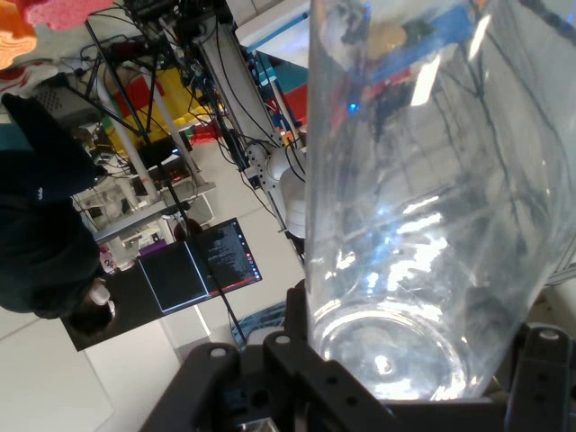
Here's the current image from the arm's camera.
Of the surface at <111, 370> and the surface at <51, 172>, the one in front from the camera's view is the surface at <51, 172>.
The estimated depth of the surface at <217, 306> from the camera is 19.7 feet.
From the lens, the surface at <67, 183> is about 6.9 feet away.
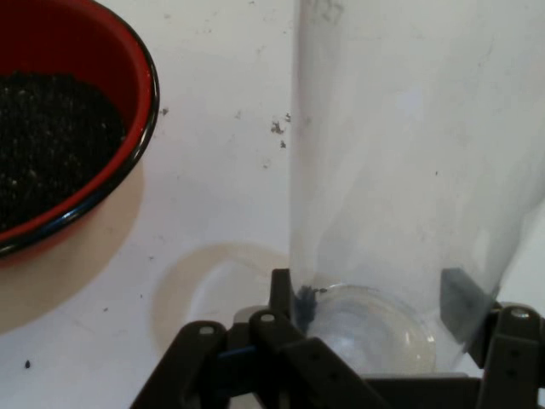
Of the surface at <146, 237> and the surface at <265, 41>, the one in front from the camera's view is the surface at <146, 237>.
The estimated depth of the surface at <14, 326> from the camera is 0.7 feet.
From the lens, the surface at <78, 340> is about 0.7 feet away.
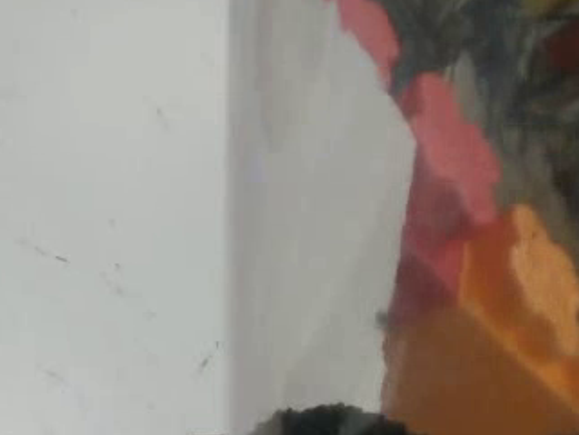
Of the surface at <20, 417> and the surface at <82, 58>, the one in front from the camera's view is the surface at <20, 417>.
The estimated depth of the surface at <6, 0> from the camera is 1.5 feet.
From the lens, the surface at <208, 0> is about 2.0 feet away.
